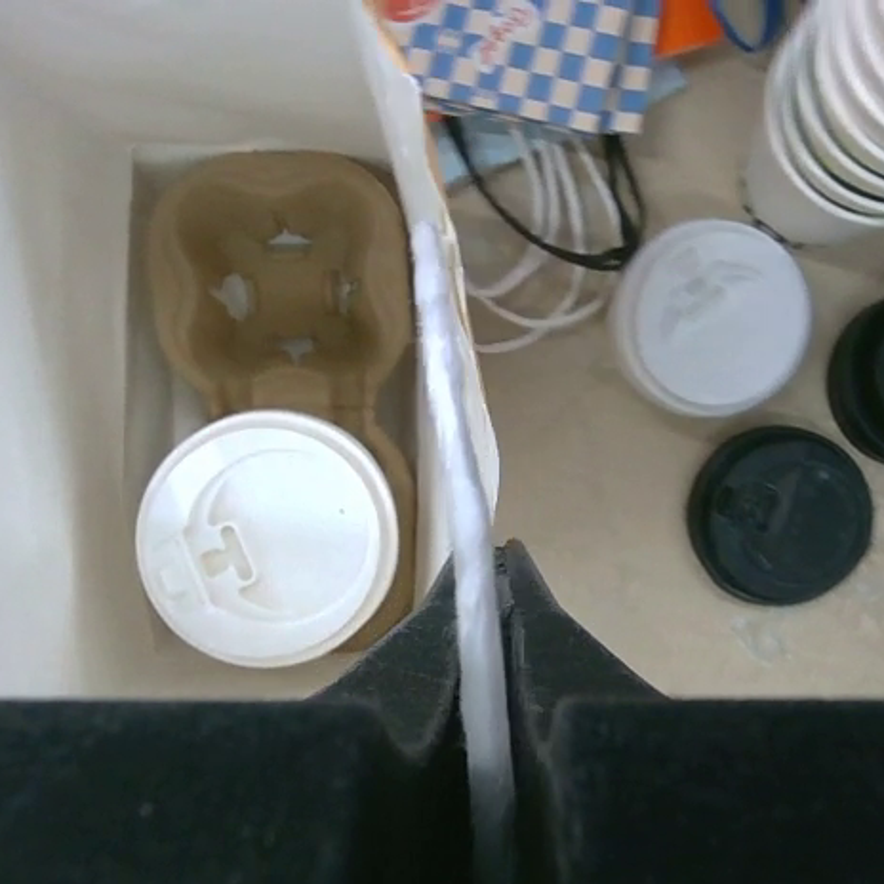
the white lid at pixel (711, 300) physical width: 9 centimeters.
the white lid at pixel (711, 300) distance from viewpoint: 37 centimeters.
